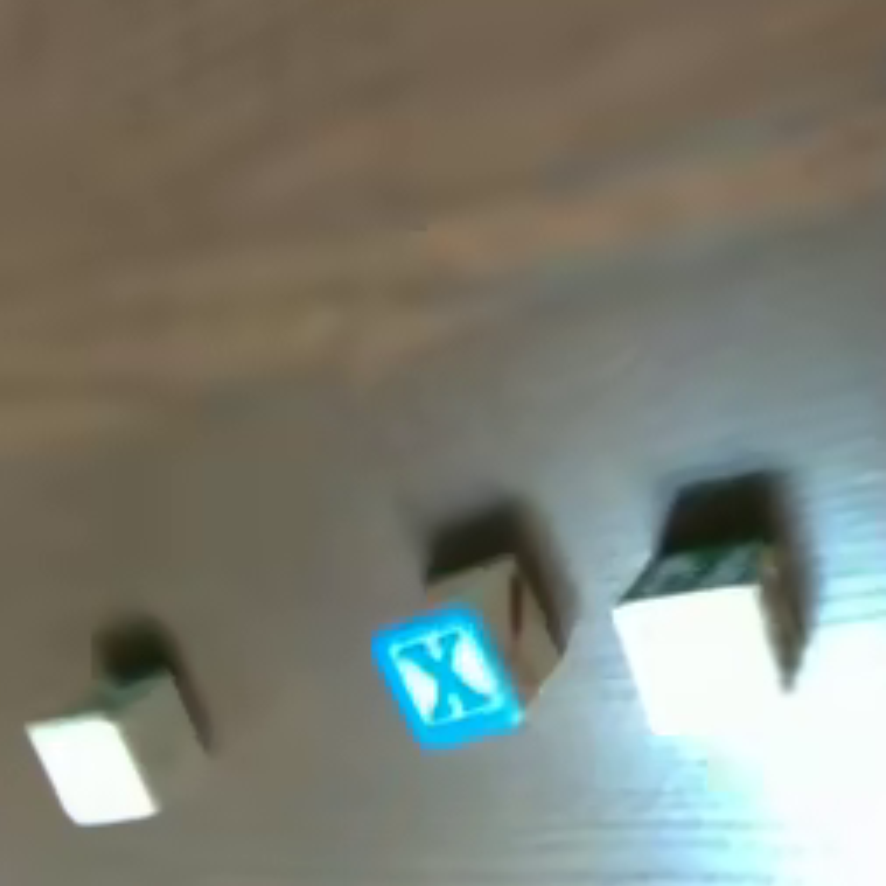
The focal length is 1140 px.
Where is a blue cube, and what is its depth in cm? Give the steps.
Location: (450, 681)
Opposite edges: (417, 617), (479, 739)
Size in pixels = √((479 − 417)² + (739 − 617)²) = 137 px
Actual size ≈ 3.2 cm
Distance = focal length × actual size / size in pixels = 1140 × 3.2 / 137 = 26.6 cm
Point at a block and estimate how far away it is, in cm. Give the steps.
Location: (124, 751)
Opposite edges: (54, 789), (192, 720)
Size in pixels = √((192 − 54)² + (789 − 720)²) = 154 px
Actual size ≈ 4.4 cm
Distance = focal length × actual size / size in pixels = 1140 × 4.4 / 154 = 32.6 cm
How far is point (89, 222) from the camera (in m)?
0.29
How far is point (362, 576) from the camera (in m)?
0.30
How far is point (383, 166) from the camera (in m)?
0.26
